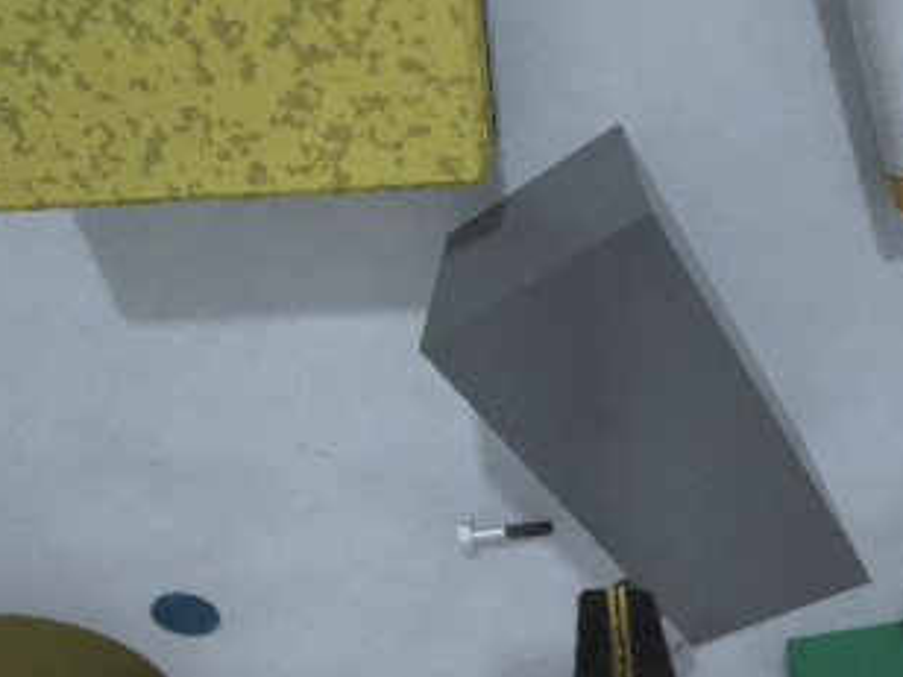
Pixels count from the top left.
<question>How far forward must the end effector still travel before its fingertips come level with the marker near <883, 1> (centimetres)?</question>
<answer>The marker near <883, 1>: 5.8 cm.</answer>
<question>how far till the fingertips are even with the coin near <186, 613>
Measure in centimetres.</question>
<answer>About 6.6 cm along the axis.</answer>
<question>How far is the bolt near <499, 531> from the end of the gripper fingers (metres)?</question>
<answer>The fingertips are 0.088 m from the bolt near <499, 531>.</answer>
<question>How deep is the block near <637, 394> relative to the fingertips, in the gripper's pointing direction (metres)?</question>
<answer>0.022 m from the fingertips.</answer>
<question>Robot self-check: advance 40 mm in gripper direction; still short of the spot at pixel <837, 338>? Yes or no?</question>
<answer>Yes.</answer>
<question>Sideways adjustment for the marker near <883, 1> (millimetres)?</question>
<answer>Approximately 46 mm to the right.</answer>
